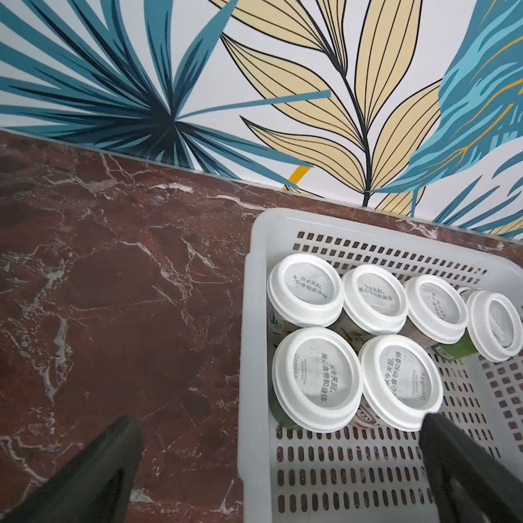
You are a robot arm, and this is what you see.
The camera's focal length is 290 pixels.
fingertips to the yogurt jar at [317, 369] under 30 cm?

Yes.

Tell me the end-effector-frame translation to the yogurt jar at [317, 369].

Right by 2.9 cm / down by 8.7 cm / forward by 10.7 cm.

